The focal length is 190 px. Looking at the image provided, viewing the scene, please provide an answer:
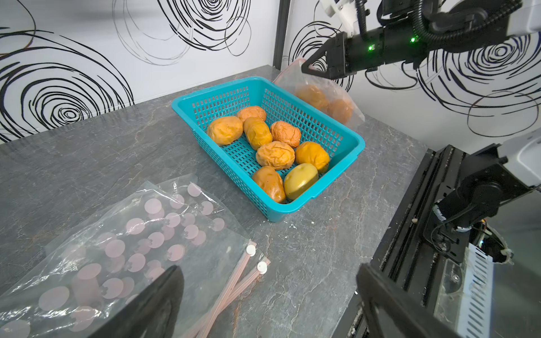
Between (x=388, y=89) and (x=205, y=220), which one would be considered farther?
(x=388, y=89)

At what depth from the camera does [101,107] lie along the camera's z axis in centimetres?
51.3

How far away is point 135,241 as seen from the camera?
0.30 m

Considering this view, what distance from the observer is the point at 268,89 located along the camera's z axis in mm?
516

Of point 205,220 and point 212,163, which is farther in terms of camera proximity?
point 212,163

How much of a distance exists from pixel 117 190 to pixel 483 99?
0.92 metres

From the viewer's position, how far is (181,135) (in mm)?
494

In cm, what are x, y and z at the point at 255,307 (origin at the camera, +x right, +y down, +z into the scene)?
(-1.9, 18.5, 27.2)

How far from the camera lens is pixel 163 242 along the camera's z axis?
1.022ft

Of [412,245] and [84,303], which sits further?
[412,245]

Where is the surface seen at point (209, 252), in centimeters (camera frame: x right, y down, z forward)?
(-9.8, 12.7, 31.3)

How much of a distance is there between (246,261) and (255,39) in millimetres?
777

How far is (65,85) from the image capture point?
0.45 meters

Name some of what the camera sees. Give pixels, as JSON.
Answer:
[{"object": "clear zipper bag", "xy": [322, 84]}]

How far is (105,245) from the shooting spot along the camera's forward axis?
0.942 feet

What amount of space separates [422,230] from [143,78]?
0.79 m

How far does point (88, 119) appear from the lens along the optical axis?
0.49m

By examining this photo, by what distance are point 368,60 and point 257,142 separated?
10.20 inches
